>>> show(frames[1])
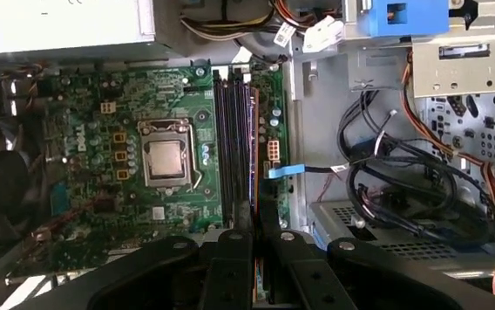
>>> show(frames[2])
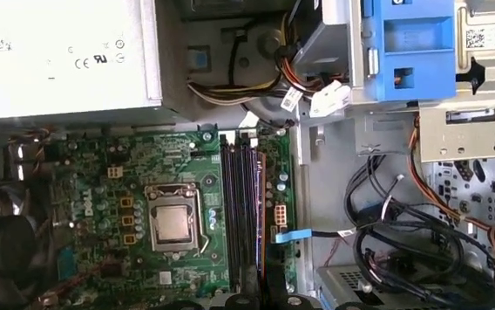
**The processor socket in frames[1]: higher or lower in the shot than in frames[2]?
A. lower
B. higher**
B. higher

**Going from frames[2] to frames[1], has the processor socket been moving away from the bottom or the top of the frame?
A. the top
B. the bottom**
B. the bottom

